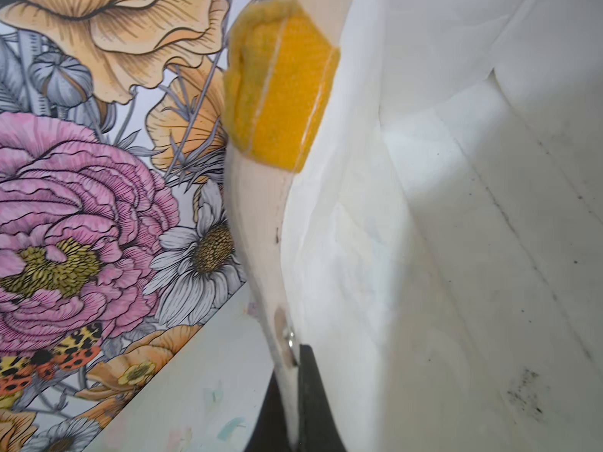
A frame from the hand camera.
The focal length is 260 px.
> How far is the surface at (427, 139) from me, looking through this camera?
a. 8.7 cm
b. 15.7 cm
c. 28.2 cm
c. 28.2 cm
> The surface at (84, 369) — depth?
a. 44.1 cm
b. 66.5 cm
a. 44.1 cm
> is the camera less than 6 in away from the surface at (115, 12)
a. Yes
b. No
b. No
